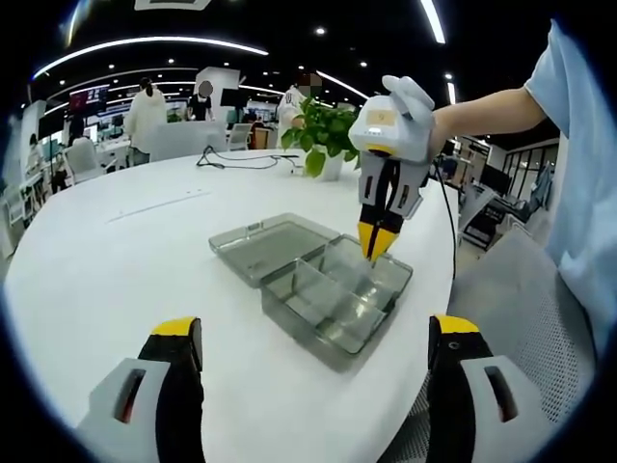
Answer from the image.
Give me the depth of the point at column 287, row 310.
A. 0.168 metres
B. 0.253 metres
A
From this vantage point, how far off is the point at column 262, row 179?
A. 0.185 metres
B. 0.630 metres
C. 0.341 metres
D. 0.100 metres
B
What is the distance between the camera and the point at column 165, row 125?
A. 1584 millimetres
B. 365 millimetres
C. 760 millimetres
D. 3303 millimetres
C
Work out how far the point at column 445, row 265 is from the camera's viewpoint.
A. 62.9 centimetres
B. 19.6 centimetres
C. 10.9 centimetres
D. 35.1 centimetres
D
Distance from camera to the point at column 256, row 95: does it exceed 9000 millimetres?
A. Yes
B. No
B
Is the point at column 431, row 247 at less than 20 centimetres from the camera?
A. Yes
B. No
B
